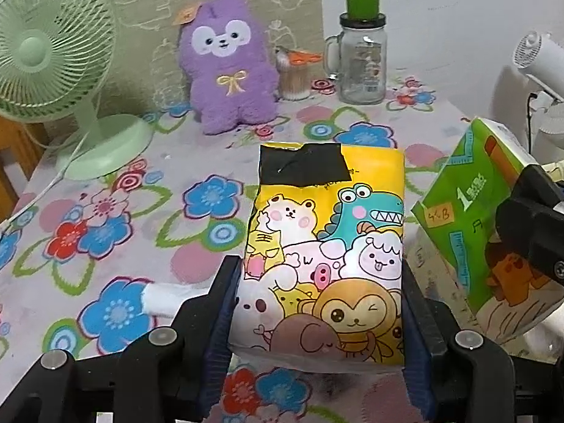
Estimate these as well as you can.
Operator: If the green desk fan and the purple plush toy swapped places, would the green desk fan end up closer to the camera than it is now?
Robot: no
Operator: Suppose a sound pulse were emitted from the camera. Which would it hit later, the purple plush toy or the green desk fan?
Robot: the purple plush toy
Operator: In a mirrored, selfie-style preview of this shot, which way from the purple plush toy is the green desk fan: left or right?
Robot: right
Operator: Would a robot that believes the purple plush toy is further right than the green desk fan in this view be mistaken?
Robot: no
